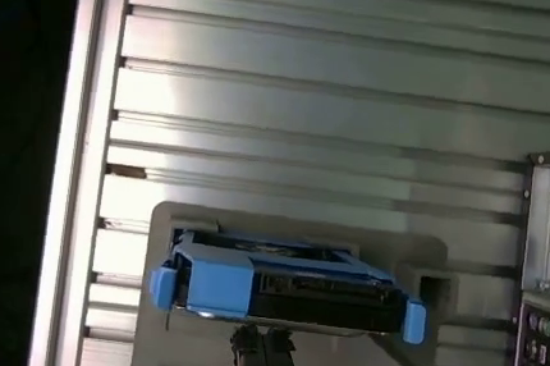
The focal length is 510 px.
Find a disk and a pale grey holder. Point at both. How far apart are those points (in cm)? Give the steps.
Disk: pixel (284, 287), depth: about 21.7 cm
Pale grey holder: pixel (182, 223), depth: about 33.3 cm
Offset in the image plane: about 5.5 cm
Depth offset = 33.3 - 21.7 = 11.6 cm
Total distance = sqrt(offset in the image plane^2 + depth offset^2) = sqrt(5.5^2 + 11.6^2) = 12.8 cm
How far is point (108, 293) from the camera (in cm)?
36.6
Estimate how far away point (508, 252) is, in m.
0.375
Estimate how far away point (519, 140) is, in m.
0.378
